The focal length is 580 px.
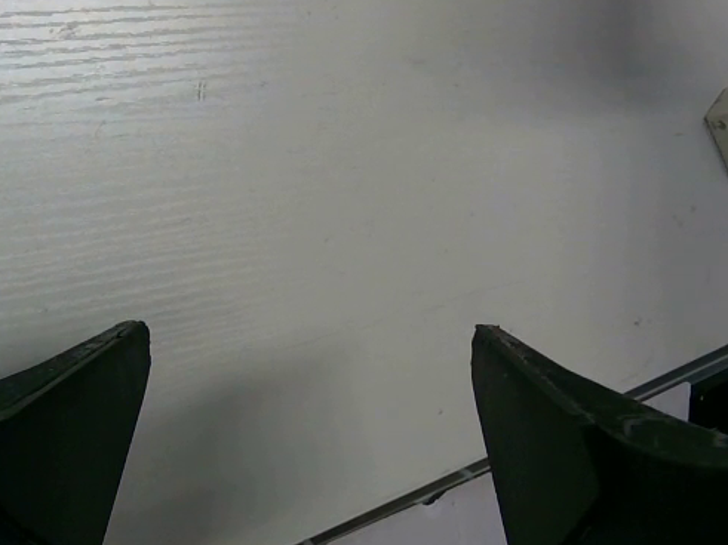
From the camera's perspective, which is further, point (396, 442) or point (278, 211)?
point (396, 442)

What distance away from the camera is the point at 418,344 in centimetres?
28.6

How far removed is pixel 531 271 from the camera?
1.055 ft

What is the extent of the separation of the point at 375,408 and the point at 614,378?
0.581 feet

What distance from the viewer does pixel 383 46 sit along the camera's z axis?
25.6 centimetres

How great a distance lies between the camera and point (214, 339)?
0.760 feet

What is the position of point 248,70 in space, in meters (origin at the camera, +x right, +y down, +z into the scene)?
(-0.046, -0.080, 0.226)

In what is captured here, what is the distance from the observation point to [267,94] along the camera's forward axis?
0.758ft

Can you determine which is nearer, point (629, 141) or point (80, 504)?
point (80, 504)

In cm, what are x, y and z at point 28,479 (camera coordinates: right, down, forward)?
(-5.3, 3.3, 8.9)

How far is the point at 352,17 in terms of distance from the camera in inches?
9.71

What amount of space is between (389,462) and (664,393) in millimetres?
216

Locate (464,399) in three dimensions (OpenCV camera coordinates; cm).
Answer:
(5.2, 6.6, 30.7)

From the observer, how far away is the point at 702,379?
416mm

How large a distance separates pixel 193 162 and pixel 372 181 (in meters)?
0.081

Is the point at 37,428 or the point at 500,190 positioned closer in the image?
the point at 37,428

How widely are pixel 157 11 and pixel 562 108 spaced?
21.4 centimetres

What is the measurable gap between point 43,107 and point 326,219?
4.58 inches

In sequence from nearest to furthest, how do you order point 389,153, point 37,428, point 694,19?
1. point 37,428
2. point 389,153
3. point 694,19

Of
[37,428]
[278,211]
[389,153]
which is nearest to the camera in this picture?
[37,428]

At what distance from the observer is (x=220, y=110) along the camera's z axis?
0.222m

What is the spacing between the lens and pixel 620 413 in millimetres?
89

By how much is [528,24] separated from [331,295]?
173 millimetres
